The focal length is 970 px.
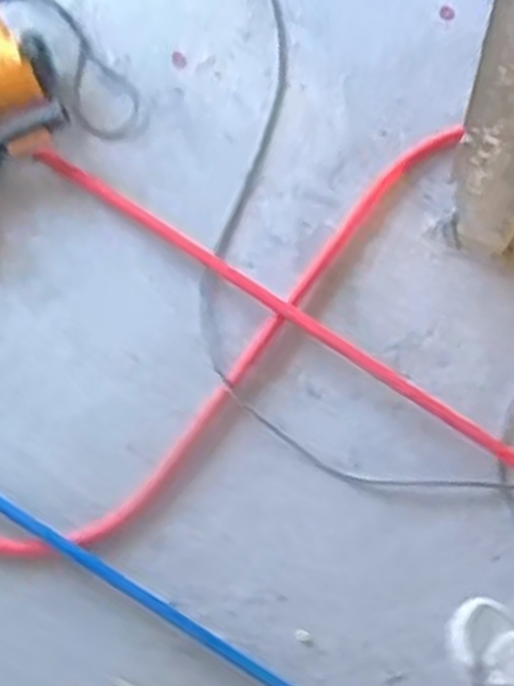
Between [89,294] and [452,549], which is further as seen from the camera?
[89,294]

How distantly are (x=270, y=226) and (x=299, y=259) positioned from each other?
0.099 meters

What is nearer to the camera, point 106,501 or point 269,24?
point 106,501

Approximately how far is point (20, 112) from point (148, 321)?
373 millimetres

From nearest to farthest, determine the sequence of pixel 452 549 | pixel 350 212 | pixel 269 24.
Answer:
pixel 452 549 → pixel 350 212 → pixel 269 24

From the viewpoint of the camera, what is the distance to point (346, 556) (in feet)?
4.434

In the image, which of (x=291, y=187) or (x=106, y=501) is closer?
(x=106, y=501)

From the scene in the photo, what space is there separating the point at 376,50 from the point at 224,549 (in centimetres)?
85.1

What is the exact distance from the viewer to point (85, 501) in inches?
54.52

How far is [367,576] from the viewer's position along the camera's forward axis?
1341 mm

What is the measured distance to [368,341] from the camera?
142.9 centimetres

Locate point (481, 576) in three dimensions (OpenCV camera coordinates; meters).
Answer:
(0.315, 0.327, 1.319)

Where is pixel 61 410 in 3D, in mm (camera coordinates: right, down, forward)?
(-291, 102, 1465)

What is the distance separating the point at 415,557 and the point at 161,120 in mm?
792

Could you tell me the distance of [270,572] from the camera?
1.349 m

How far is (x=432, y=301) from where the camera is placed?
1.457 meters

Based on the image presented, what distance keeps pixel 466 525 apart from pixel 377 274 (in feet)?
1.313

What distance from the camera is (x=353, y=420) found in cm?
140.9

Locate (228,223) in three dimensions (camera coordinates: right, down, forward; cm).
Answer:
(-4.3, -18.5, 156.2)

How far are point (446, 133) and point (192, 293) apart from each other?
46.1cm

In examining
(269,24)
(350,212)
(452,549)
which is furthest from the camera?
(269,24)

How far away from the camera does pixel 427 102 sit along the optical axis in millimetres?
1573

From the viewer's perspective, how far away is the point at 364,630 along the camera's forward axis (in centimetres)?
131.5
